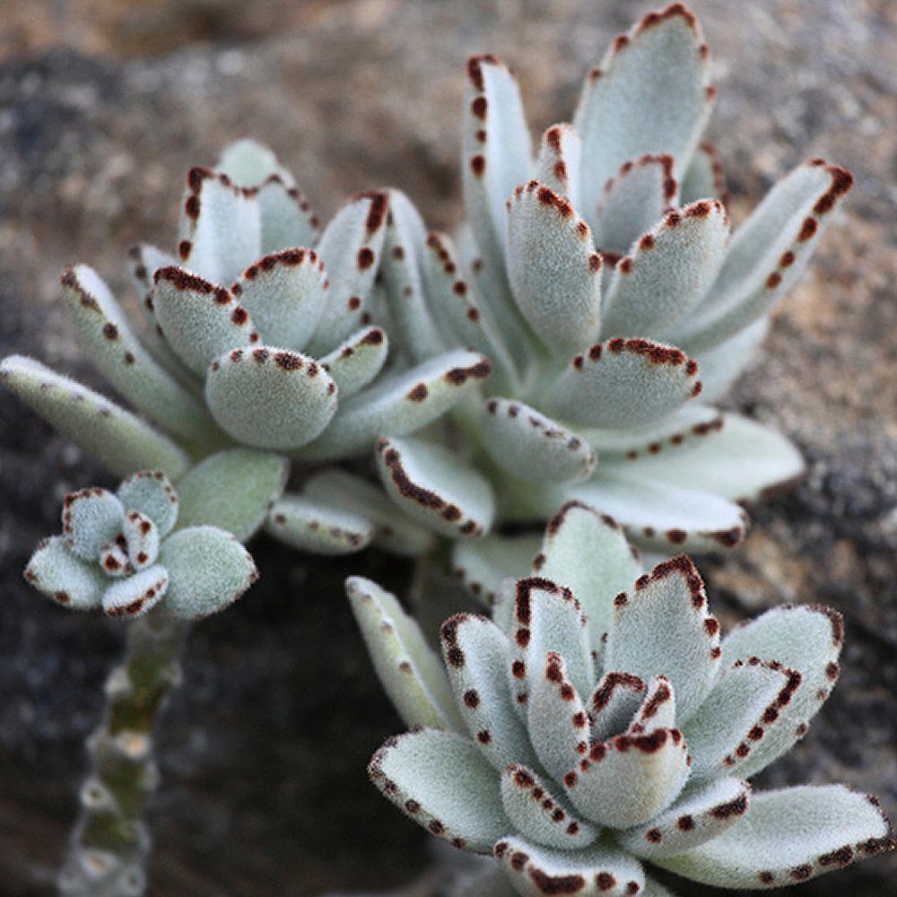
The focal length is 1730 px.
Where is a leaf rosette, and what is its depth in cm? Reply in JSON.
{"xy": [139, 554], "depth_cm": 30.4}
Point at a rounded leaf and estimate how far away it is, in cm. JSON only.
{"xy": [204, 570], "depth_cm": 30.3}
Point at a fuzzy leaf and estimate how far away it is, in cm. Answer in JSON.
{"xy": [492, 151], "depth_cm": 33.5}
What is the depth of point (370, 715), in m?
0.416
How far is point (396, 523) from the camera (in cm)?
35.0
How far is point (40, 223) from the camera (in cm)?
43.5
